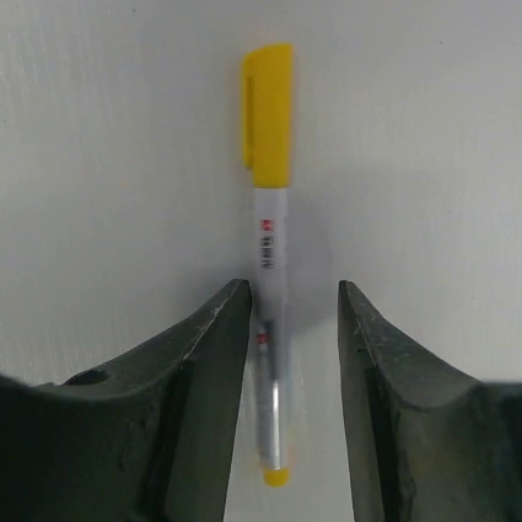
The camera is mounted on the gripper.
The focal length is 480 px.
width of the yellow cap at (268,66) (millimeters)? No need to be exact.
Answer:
14 millimetres
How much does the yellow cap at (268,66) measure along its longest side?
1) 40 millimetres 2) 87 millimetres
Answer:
1
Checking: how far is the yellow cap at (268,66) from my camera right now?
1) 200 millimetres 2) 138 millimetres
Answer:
2
